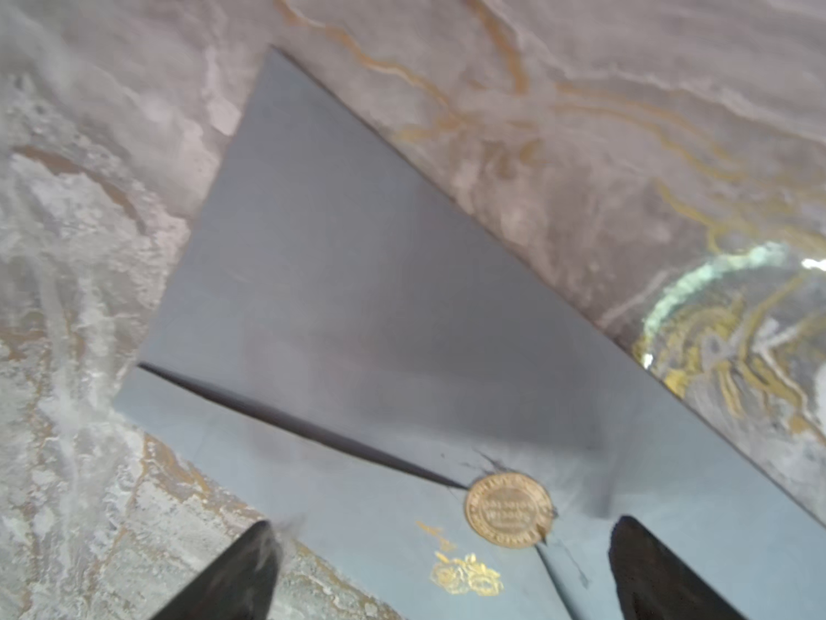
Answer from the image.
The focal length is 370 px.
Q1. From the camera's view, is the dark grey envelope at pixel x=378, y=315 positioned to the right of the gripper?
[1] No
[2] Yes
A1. 1

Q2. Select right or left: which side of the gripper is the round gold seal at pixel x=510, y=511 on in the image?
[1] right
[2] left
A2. 1

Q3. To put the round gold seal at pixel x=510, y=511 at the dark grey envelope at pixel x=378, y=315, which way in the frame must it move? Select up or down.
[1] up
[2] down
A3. 1

